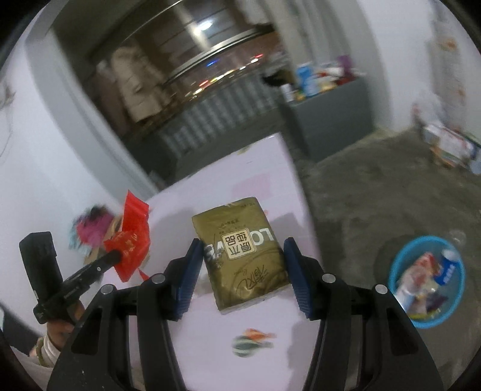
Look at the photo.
Prompt: Would a 10 centimetres slot accommodate the gold tissue pack widthwise?
Response: Yes

Prompt: how far away is the gold tissue pack from the camera in this shot
Measure in cm. Leave out the unit.
Response: 10.7

